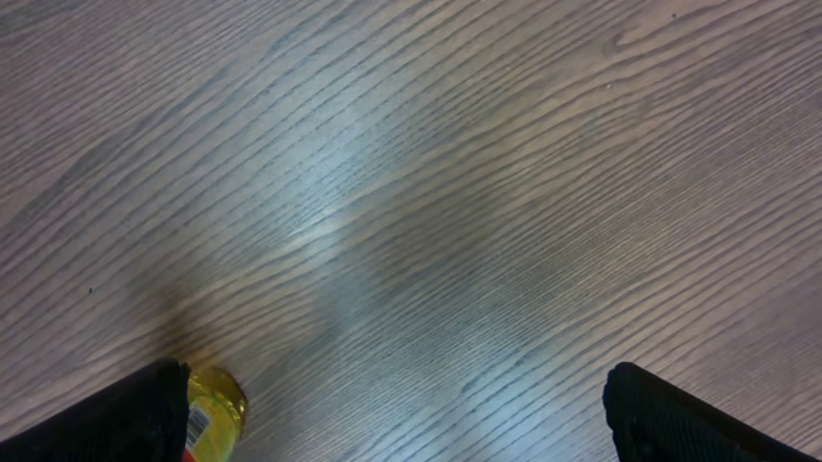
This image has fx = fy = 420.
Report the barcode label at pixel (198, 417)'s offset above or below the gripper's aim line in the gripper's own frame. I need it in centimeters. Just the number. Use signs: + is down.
14.2
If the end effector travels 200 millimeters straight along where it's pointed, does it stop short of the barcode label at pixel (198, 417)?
no
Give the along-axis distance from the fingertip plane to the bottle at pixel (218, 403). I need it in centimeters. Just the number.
13.0
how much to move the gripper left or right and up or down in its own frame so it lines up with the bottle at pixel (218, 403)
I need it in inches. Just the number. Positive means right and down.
[-5.0, 5.9]
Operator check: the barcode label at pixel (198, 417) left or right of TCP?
left
